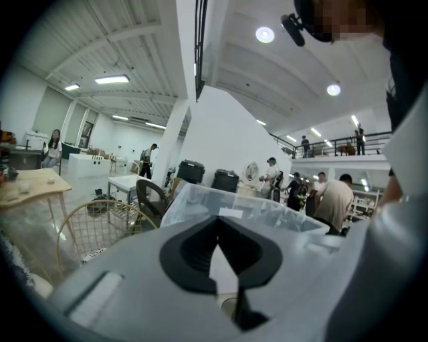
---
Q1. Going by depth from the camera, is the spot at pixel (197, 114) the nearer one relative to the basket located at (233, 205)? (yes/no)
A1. no

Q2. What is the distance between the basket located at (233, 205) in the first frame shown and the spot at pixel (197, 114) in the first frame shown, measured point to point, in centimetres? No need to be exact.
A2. It comes to 292 cm.

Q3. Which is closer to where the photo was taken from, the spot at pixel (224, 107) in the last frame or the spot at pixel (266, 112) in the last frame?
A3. The spot at pixel (224, 107) in the last frame is closest.

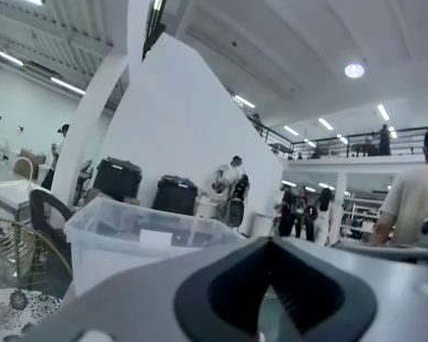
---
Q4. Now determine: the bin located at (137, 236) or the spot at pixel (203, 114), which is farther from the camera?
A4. Farther: the spot at pixel (203, 114)

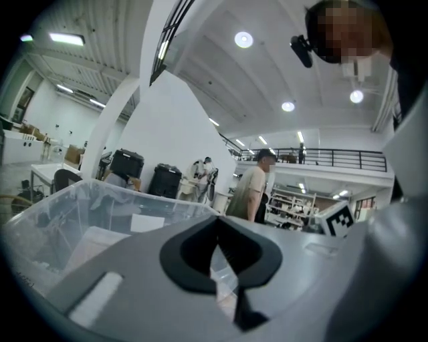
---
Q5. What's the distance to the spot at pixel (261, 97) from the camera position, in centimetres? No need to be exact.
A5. That's 471 cm.

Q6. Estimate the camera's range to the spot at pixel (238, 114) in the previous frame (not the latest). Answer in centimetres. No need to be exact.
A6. Somewhere near 365 cm.

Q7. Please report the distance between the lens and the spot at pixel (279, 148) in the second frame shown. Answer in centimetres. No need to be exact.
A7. The depth is 653 cm.

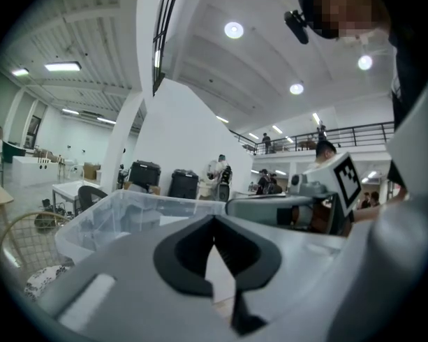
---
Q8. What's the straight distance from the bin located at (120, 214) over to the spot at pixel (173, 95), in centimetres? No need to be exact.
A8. About 327 cm apart.

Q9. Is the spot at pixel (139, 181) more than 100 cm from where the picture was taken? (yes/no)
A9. yes

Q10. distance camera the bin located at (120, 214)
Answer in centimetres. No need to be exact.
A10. Somewhere near 38 cm.

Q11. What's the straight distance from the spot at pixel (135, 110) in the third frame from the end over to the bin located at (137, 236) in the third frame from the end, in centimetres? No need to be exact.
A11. Roughly 263 cm in a straight line.

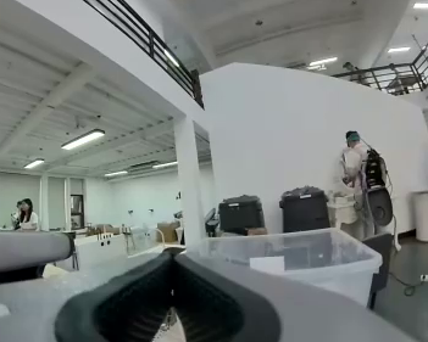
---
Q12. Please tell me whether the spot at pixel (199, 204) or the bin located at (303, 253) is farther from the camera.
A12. The farther one is the spot at pixel (199, 204).

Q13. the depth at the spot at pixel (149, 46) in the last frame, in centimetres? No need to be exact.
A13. The camera is 216 cm from the spot at pixel (149, 46) in the last frame.

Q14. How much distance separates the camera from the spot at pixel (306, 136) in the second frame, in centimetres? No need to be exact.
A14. That's 841 cm.

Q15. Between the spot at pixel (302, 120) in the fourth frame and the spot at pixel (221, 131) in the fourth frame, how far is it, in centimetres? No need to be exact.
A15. That's roughly 595 cm.

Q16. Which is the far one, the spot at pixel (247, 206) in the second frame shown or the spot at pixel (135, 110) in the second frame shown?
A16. The more distant is the spot at pixel (247, 206) in the second frame shown.

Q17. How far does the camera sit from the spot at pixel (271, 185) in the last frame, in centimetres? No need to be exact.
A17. Looks like 303 cm.

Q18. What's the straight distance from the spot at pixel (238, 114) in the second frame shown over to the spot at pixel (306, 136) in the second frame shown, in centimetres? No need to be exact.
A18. I'd say 676 cm.

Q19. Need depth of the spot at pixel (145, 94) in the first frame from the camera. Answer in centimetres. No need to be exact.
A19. Maybe 208 cm.

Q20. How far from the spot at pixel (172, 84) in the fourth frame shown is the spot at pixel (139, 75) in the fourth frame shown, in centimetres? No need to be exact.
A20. Just about 181 cm.

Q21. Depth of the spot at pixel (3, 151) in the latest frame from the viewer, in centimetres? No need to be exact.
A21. 219 cm or so.

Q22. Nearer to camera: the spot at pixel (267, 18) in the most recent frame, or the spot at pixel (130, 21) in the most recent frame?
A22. The spot at pixel (130, 21) in the most recent frame is closer to the camera.

